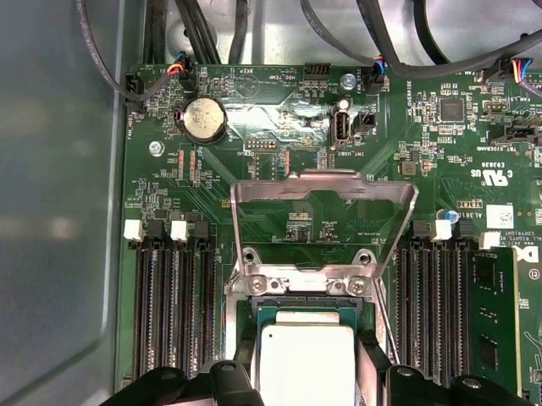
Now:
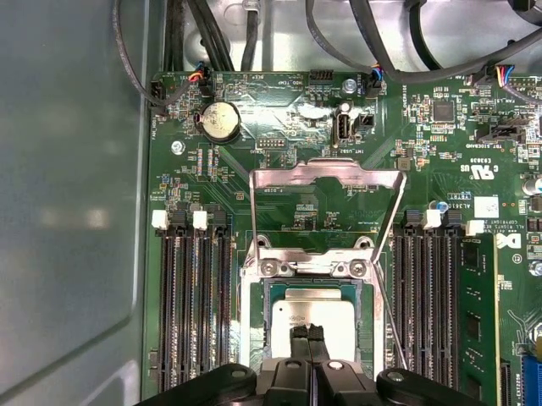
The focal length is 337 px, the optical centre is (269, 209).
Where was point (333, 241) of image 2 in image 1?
[329, 254]
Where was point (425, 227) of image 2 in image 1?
[434, 239]
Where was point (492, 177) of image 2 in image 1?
[506, 183]
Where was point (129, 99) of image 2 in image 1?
[101, 94]
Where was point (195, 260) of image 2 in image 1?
[174, 275]
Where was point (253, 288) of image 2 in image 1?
[240, 306]
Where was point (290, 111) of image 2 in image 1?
[282, 108]
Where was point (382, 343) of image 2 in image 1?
hidden
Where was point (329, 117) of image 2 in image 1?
[326, 115]
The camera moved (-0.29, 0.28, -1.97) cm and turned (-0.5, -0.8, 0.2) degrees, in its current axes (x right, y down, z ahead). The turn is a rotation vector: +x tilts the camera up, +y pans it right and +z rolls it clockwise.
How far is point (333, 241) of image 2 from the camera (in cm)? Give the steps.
Match in image 1: (329, 254)
Lens distortion: small
With the camera's turn undone = (329, 254) rotated by (0.5, 0.8, -0.2) degrees = (334, 251)
Parallax in y = 251 - 241 = 10 px
Pixels from centre = 251 - 209 = 42 px
Depth = (focal length * move down - pixels from centre * move ahead) / parallax = (337 * 0.28 - 42 * (-1.97)) / 10 = (94.36 - (-82.74)) / 10 = 177.1 / 10 = 17.7 cm
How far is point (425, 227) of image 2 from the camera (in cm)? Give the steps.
Match in image 1: (434, 239)
Lens distortion: small
With the camera's turn undone = (434, 239) rotated by (0.5, 0.8, -0.2) degrees = (440, 236)
Parallax in x = 440 - 425 = 15 px
Pixels from centre = 440 - 269 = 171 px
Depth = (focal length * move right - pixels from centre * move ahead) / parallax = (337 * (-0.29) - 171 * (-1.97)) / 15 = (-97.73 - (-336.87)) / 15 = 239.14 / 15 = 15.9 cm
